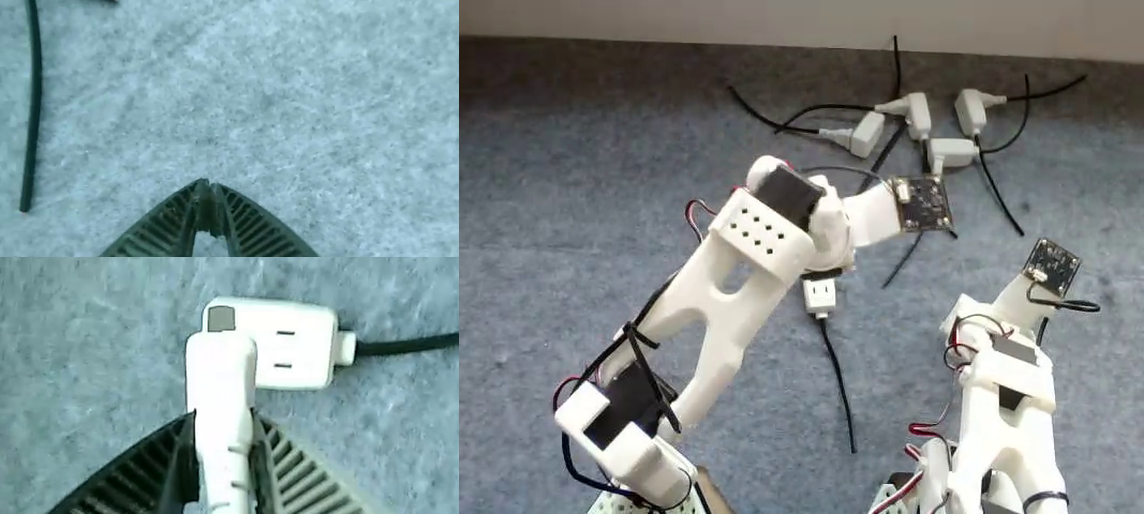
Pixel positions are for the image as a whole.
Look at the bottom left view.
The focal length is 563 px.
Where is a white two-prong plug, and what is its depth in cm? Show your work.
Position in the image: (219, 395)
Edge pixels: (195, 434), (250, 434)
Size in the image = 250 - 195 = 55 px
True size: about 1.2 cm
Depth = focal length * true size / size in the image = 563 * 1.2 / 55 = 12.3 cm
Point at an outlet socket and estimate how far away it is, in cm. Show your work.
Position in the image: (288, 346)
Edge pixels: (274, 388), (281, 300)
Size in the image = sqrt((281 - 274)^2 + (388 - 300)^2) = 88 px
True size: about 3.2 cm
Depth = focal length * true size / size in the image = 563 * 3.2 / 88 = 20.5 cm
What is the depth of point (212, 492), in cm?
11.7
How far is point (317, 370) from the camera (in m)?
0.204
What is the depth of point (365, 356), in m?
0.218
